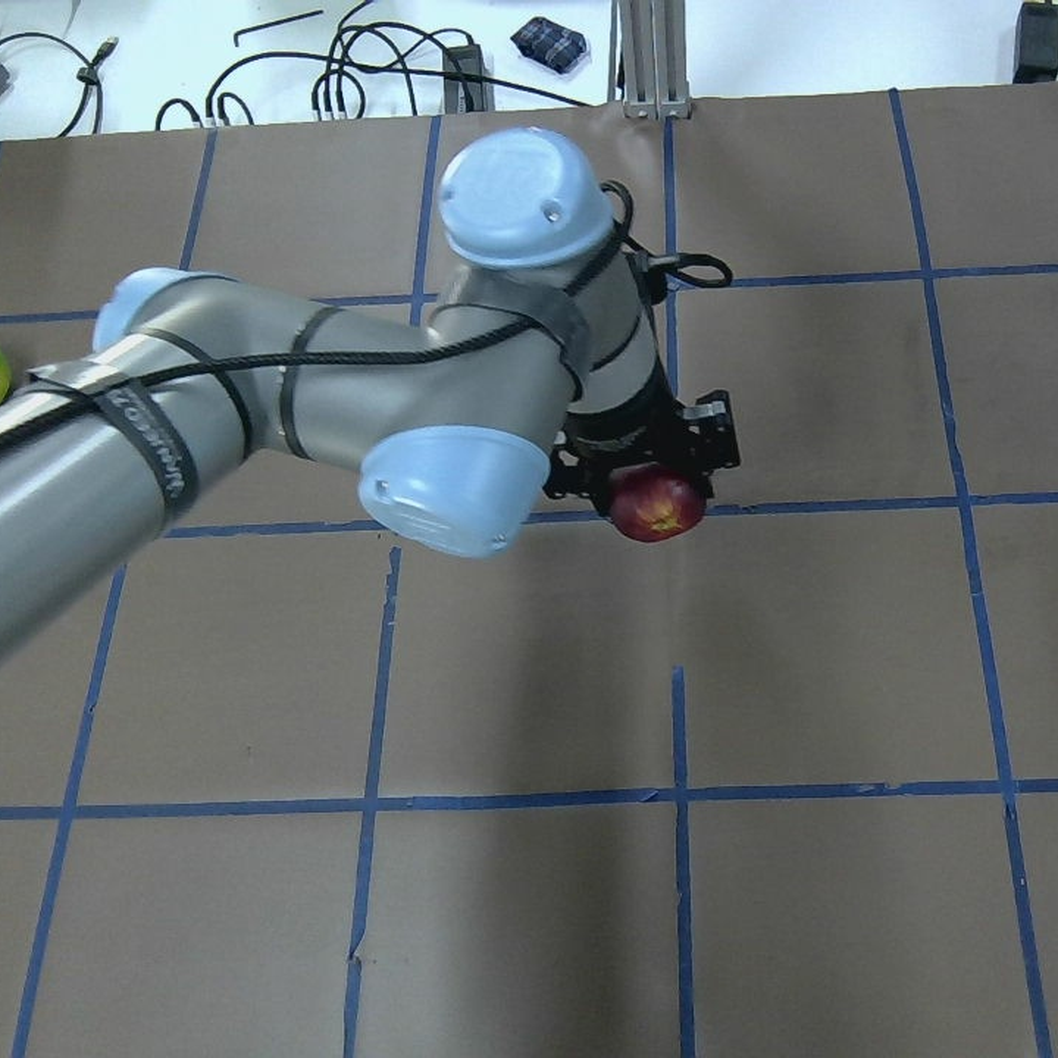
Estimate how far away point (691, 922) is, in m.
0.744
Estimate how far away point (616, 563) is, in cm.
86.7
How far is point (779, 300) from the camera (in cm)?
96.9
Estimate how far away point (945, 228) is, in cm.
99.1
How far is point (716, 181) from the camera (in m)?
1.036
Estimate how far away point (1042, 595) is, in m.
0.836
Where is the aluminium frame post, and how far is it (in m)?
(648, 59), 0.999 m
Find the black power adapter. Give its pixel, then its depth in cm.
(1038, 28), 116.6 cm
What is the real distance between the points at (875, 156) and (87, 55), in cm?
98.3
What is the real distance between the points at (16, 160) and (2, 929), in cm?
79.2
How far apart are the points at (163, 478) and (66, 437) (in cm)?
3.9
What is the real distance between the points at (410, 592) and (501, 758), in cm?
16.6
